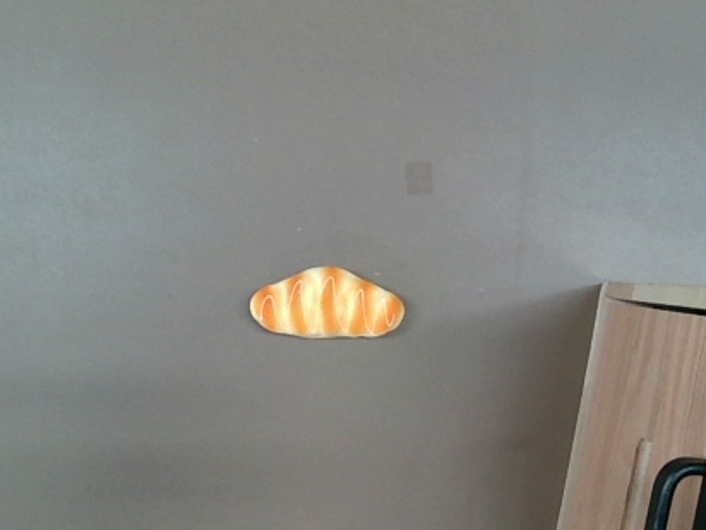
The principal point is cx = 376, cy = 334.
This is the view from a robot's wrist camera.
1. With the camera at the origin and axes x right, y down, z forward, what are the coordinates of the roll in cm?
(-4.5, -2.9, 57.6)
